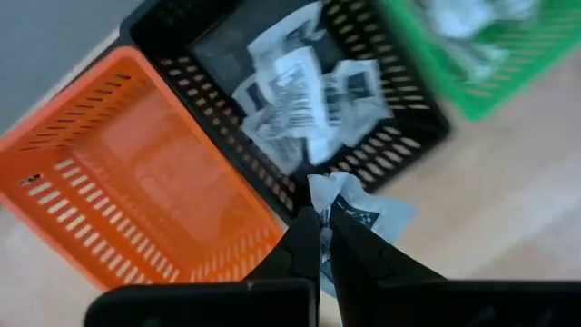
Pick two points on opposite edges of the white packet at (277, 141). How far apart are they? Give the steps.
Physical size ≈ 4.7 cm
Edges: (252, 114), (299, 164)
Apparent size = √((299 − 252)² + (164 − 114)²) = 69 px
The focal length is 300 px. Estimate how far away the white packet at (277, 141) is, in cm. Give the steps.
Depth = focal length × physical size ÷ apparent size = 300 × 4.7 ÷ 69 = 20.4 cm
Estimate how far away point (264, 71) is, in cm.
17.8
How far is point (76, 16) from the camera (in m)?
0.182
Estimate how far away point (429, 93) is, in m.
0.158
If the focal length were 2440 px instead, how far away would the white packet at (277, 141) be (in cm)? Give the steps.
Depth = focal length × physical size ÷ apparent size = 2440 × 4.7 ÷ 69 = 166.2 cm
